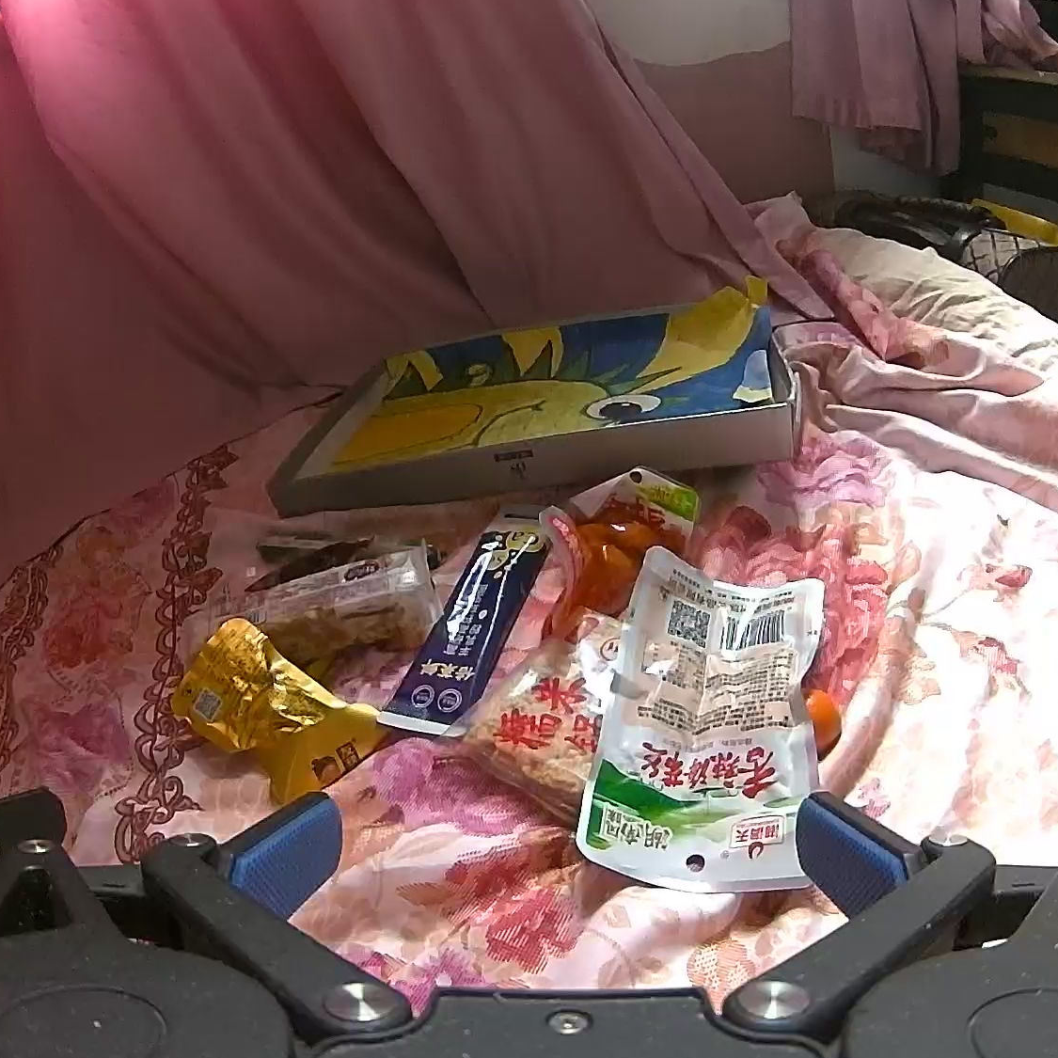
**In the camera view, does sliding the white packet at 703,772 away from the yellow cracker packet at 239,696 mean moving it right or left?**
Right.

**Rotate the picture 90 degrees clockwise. Does the yellow cracker packet at 239,696 end up above or below the white packet at 703,772?**
Above.

